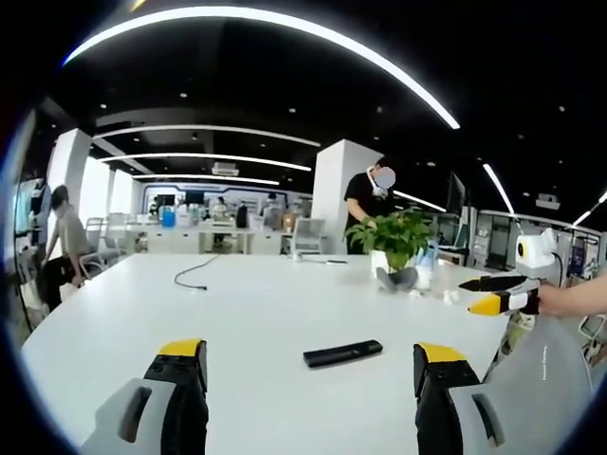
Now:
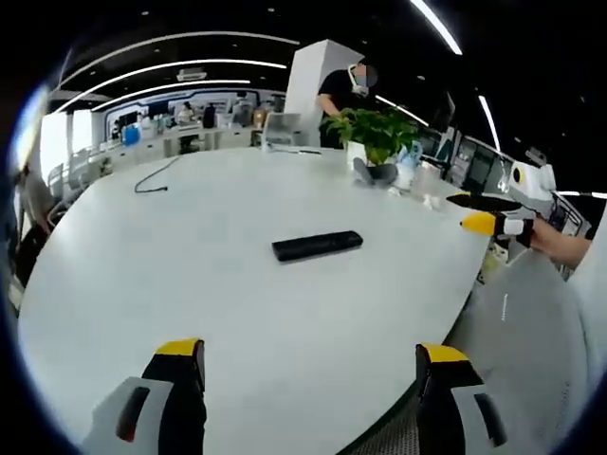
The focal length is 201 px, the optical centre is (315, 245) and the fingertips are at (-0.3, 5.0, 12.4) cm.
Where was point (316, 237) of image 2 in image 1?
[342, 347]
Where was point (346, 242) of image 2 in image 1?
[368, 350]
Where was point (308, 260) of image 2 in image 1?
[335, 366]
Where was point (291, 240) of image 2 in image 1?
[320, 350]
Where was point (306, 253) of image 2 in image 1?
[333, 360]
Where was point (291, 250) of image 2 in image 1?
[320, 358]
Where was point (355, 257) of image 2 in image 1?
[376, 363]
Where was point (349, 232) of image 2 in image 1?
[371, 341]
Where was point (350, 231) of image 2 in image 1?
[372, 340]
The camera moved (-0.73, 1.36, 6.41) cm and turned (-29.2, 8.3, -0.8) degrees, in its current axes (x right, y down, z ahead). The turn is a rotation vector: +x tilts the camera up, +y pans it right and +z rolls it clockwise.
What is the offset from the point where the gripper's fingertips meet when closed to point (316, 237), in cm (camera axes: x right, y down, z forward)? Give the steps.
Match in image 1: (342, 347)
Lens distortion: small
Corrected for the turn = (342, 347) rotated by (29.2, -8.3, 0.8) degrees = (310, 237)
Shift in x = 310 - 316 = -6 px, too small to triangulate
Depth: about 32.0 cm
Right of the camera = (x - centre x) * depth / focal length = (316 - 315) * 32.0 / 201 = 0.2 cm
Down from the camera = (y - centre y) * depth / focal length = (237 - 245) * 32.0 / 201 = -1.3 cm
From the fingertips = (right, down, depth) - fingertips = (0.2, -1.3, 32.0) - (-0.3, 5.0, 12.4) = (0.5, -6.3, 19.6) cm
Between the fingers? no
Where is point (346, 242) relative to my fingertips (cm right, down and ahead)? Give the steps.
Match in image 1: (368, 350)
Lens distortion: too large to triangulate
Depth: about 32.6 cm
Right of the camera = (x - centre x) * depth / focal length = (346 - 315) * 32.6 / 201 = 5.0 cm
Down from the camera = (y - centre y) * depth / focal length = (242 - 245) * 32.6 / 201 = -0.5 cm
From the fingertips = (right, down, depth) - fingertips = (5.0, -0.5, 32.6) - (-0.3, 5.0, 12.4) = (5.3, -5.5, 20.2) cm
Between the fingers? no
